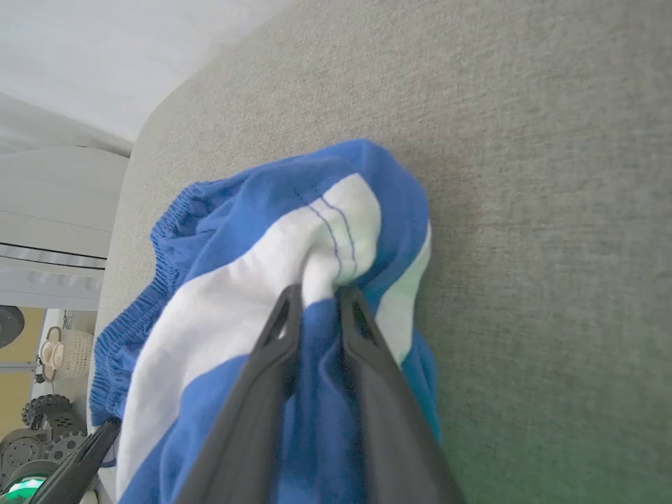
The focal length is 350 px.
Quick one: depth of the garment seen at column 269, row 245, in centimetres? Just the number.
10.3
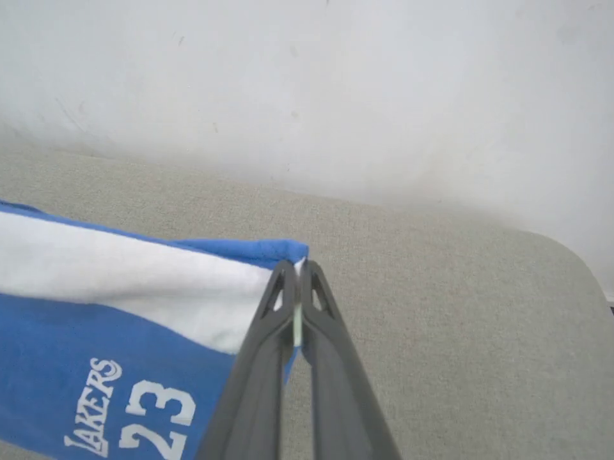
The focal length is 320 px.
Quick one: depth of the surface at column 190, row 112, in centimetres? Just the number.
47.5
